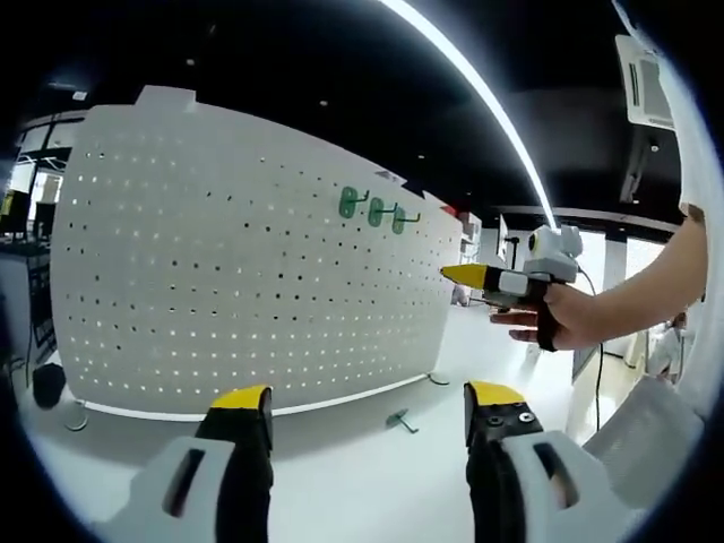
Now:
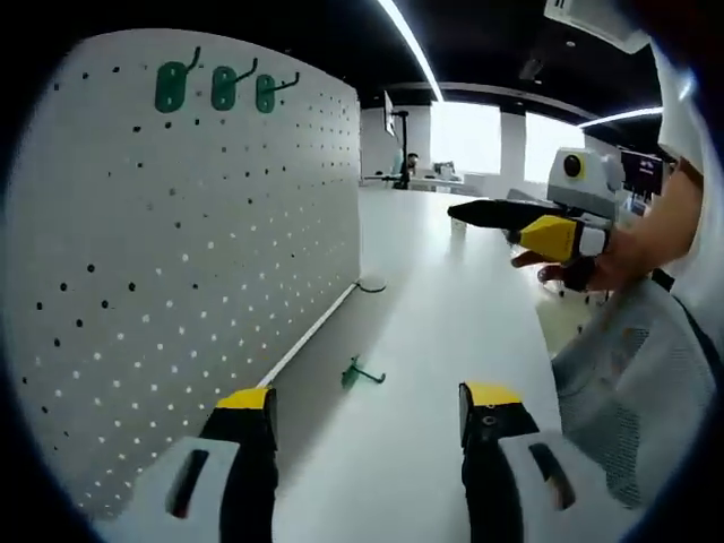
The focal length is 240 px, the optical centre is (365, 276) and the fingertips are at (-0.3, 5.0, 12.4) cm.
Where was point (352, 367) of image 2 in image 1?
[397, 416]
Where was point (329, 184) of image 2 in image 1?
[428, 292]
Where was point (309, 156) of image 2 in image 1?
[418, 269]
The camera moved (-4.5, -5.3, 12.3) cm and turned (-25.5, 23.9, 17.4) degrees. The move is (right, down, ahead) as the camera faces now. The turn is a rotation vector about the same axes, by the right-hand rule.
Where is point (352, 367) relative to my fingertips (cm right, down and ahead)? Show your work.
Match in image 1: (397, 416)
Lens distortion: too large to triangulate
Estimated depth ≈ 27.0 cm
Right of the camera ≈ -1.6 cm
Down from the camera ≈ 10.9 cm
From the fingertips = (right, down, depth) − fingertips = (-1.6, 10.9, 27.0) − (-0.3, 5.0, 12.4) = (-1.3, 5.9, 14.6) cm
Between the fingers? no
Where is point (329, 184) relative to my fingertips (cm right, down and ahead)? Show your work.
Match in image 1: (428, 292)
Lens distortion: too large to triangulate
Estimated depth ≈ 31.7 cm
Right of the camera ≈ -5.0 cm
Down from the camera ≈ -12.8 cm
From the fingertips = (right, down, depth) − fingertips = (-5.0, -12.8, 31.7) − (-0.3, 5.0, 12.4) = (-4.7, -17.8, 19.3) cm
Between the fingers? no
